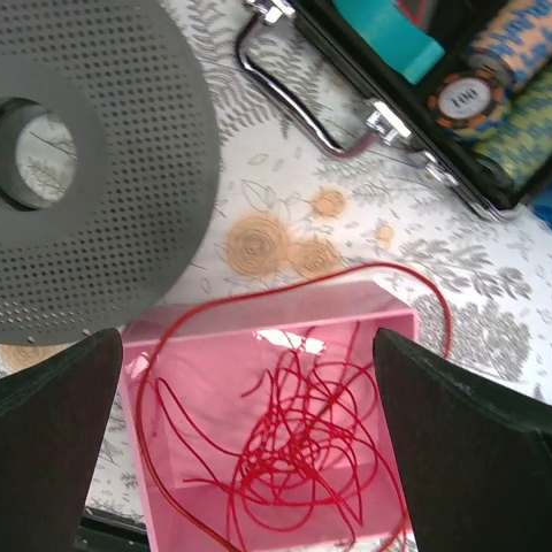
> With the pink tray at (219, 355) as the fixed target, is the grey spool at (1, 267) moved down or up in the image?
down
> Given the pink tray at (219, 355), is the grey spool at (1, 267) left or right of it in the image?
left
